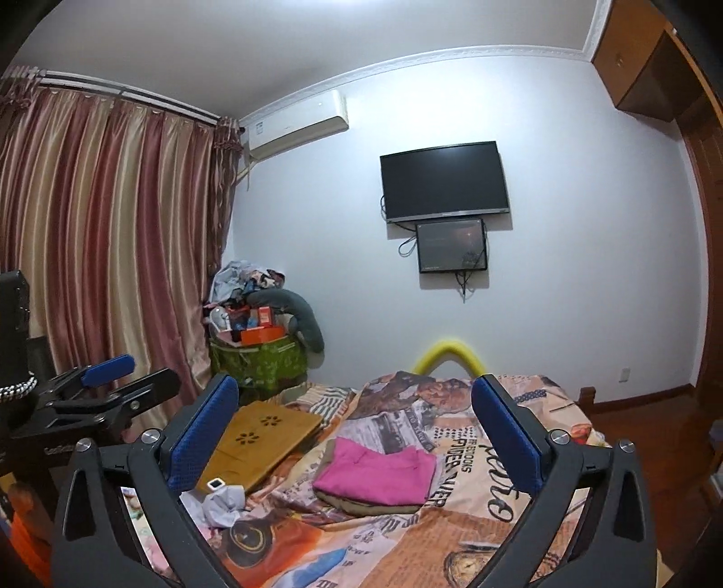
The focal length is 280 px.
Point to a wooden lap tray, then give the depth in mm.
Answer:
[262, 443], 765 mm

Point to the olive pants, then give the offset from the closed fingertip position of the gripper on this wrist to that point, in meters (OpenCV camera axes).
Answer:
[362,507], offset (0.016, 0.393, 0.337)

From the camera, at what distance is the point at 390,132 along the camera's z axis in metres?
1.58

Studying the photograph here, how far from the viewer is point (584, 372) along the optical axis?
4.096ft

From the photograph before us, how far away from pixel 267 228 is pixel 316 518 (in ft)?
6.51

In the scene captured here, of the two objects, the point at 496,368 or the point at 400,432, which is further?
the point at 496,368

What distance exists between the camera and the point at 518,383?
2.471 ft

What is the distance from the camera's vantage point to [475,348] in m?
1.53

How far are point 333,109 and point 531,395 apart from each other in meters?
1.93

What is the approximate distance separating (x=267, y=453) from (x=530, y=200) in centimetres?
173.9

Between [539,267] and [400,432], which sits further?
[539,267]

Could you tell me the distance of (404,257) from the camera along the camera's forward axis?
1649mm

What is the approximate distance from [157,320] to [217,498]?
4.459ft

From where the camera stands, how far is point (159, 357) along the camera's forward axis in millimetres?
1399

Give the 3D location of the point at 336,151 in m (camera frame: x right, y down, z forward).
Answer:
(-0.121, -1.038, 1.749)

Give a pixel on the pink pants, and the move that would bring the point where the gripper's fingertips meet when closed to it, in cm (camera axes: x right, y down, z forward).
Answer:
[377, 473], offset (5.3, 34.7, 40.6)

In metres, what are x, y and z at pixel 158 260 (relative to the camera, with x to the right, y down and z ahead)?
(-1.271, -0.264, 1.480)

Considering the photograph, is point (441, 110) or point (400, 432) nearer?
point (400, 432)

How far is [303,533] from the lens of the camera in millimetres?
392

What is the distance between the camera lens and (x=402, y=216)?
1551 millimetres
